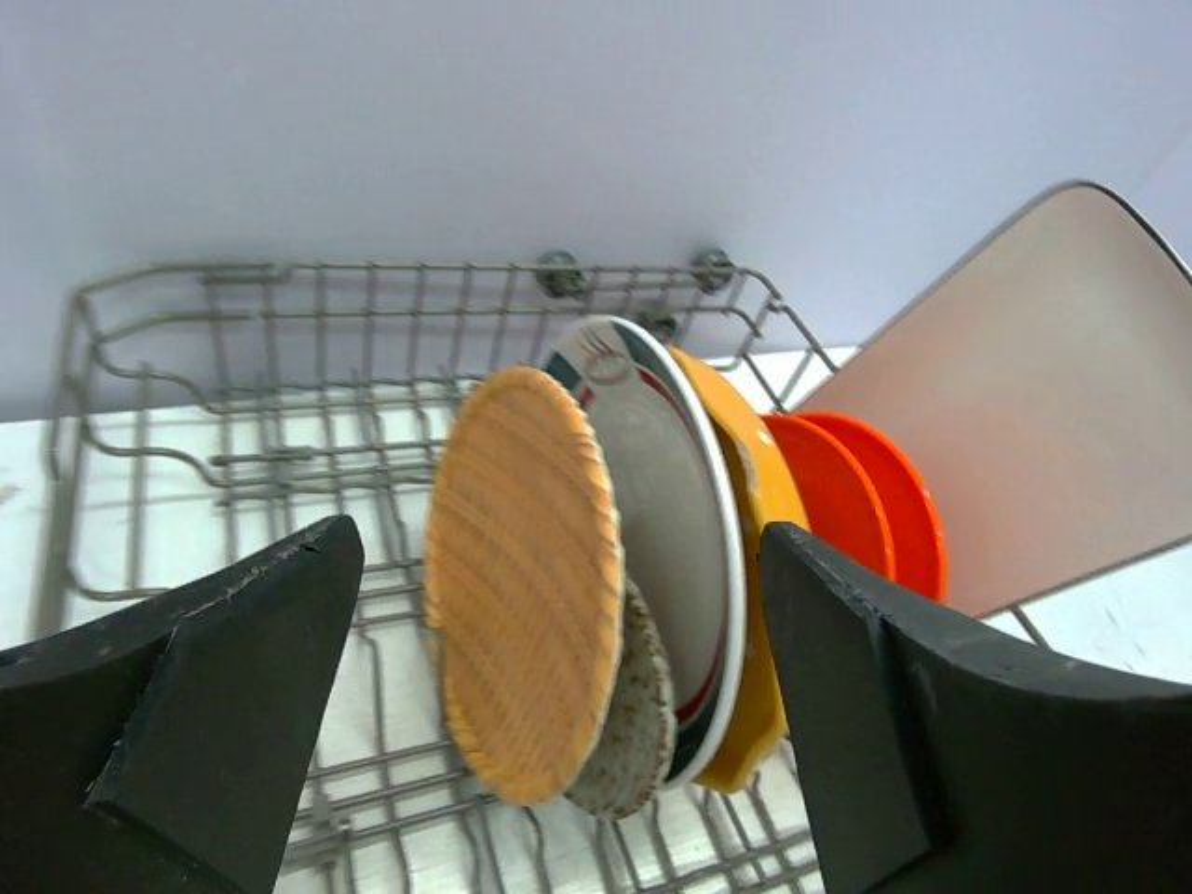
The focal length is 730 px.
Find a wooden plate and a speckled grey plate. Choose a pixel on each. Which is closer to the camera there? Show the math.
Wooden plate: pixel (522, 578), depth ≈ 30.1 cm
Speckled grey plate: pixel (643, 717), depth ≈ 25.5 cm
Depths: 25.5 < 30.1
Closer to the camera: speckled grey plate
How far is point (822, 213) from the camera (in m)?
0.544
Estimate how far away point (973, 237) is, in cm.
62.6
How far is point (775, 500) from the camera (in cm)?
24.7
